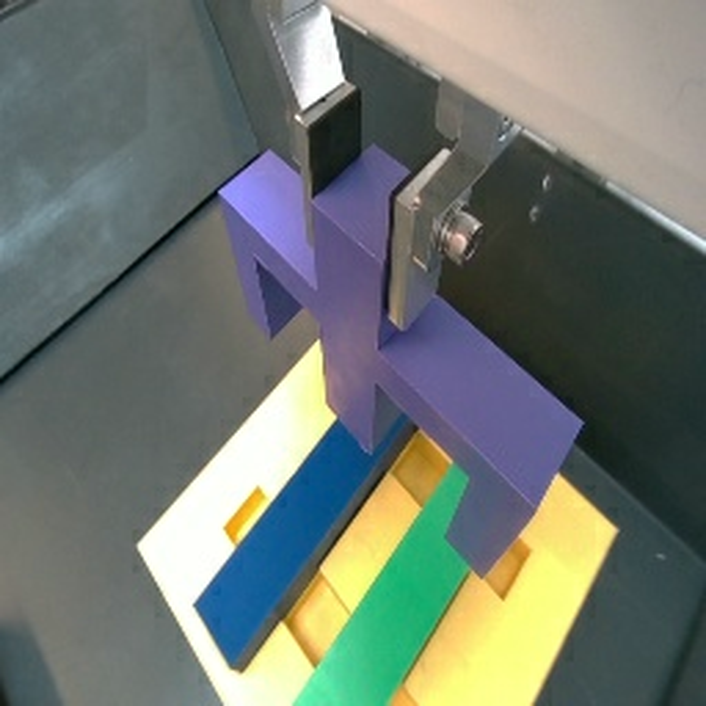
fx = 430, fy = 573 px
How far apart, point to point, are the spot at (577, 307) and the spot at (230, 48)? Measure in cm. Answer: Roughly 42.5 cm
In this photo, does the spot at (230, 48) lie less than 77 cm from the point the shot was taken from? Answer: Yes
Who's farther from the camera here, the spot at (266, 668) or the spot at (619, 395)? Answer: The spot at (619, 395)
